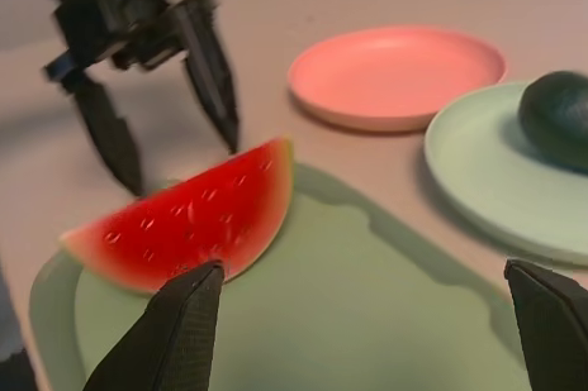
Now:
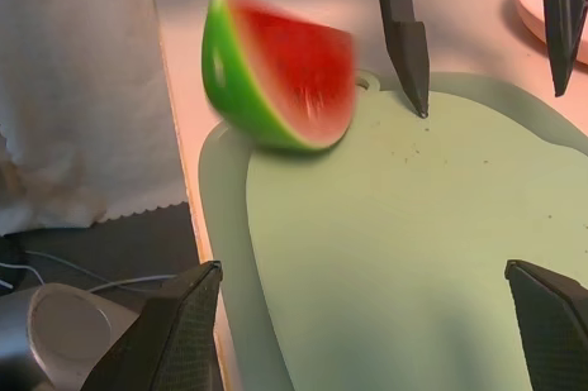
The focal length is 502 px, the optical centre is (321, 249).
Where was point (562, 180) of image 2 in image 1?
[344, 235]
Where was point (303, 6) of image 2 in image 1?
hidden
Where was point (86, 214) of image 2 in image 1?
out of view
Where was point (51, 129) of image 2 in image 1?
out of view
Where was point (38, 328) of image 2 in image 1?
out of view
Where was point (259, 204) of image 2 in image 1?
[88, 331]
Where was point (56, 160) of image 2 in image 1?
out of view
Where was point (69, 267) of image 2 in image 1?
out of view
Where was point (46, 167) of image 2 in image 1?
out of view
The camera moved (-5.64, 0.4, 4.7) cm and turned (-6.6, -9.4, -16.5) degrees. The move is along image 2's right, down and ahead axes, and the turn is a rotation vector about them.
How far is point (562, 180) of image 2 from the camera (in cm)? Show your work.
Same point in image 1: (344, 235)
Lens distortion: small
With the camera's turn undone = (344, 235) rotated by (6.6, 9.4, 16.5) degrees = (439, 196)
Disparity in x = 439 - 562 = -123 px
Pixels from centre = 439 - 321 = 118 px
Depth = (focal length · move right - pixels from centre · move ahead) / disparity = (502 · (-5.64) - 118 · 4.7) / (-123) = (-2831.28 - 554.6) / (-123) = -3385.88 / (-123) = 27.5 cm
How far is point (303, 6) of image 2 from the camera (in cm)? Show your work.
Same point in image 1: hidden, so can't triangulate
Estimated depth ≈ 42.0 cm
